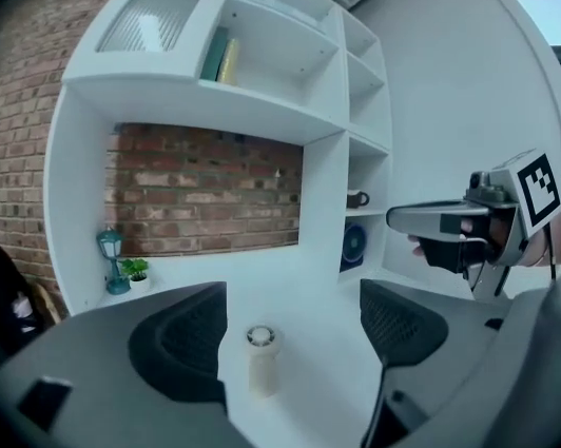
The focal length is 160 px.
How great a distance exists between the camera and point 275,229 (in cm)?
73.9

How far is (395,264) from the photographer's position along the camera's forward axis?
0.759 metres

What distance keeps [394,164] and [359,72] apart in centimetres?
51.5

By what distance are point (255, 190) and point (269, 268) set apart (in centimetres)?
32.7

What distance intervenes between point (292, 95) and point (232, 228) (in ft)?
2.046

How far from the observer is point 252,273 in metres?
0.612

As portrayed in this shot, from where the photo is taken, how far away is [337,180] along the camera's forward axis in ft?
1.513

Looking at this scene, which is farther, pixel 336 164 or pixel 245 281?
pixel 245 281

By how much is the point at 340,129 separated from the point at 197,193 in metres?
0.540

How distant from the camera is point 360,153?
587mm

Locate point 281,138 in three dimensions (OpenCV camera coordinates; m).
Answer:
(-0.003, -0.323, 0.553)

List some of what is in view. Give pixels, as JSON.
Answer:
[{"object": "cylinder", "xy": [262, 359]}]

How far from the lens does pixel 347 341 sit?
31.2 cm

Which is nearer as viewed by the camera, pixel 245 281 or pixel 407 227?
pixel 407 227

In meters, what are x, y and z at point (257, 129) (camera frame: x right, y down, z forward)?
(-0.080, -0.309, 0.469)

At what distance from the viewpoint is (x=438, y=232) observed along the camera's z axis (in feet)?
0.367

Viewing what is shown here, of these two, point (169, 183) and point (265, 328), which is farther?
point (169, 183)

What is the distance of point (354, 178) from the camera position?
2.312ft
